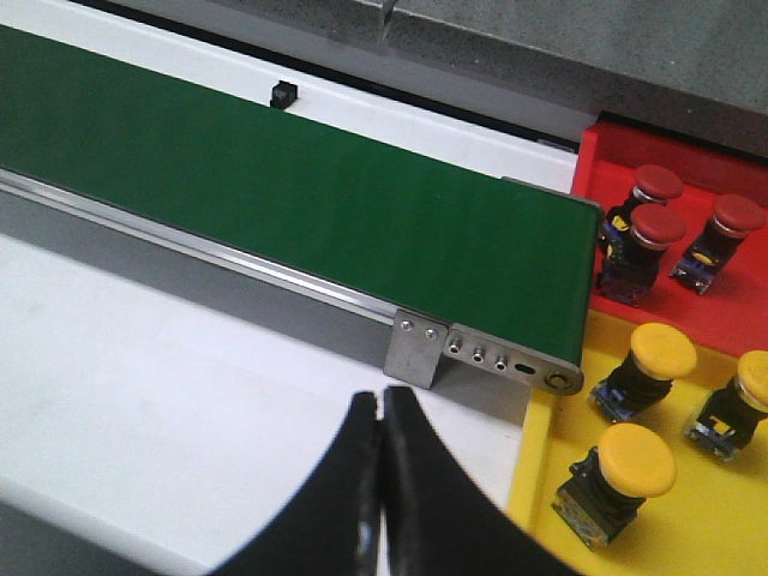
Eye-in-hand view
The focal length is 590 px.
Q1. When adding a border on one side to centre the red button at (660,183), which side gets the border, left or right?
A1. Right

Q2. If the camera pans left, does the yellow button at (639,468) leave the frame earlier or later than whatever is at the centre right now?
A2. Earlier

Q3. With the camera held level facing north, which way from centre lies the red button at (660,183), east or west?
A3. East

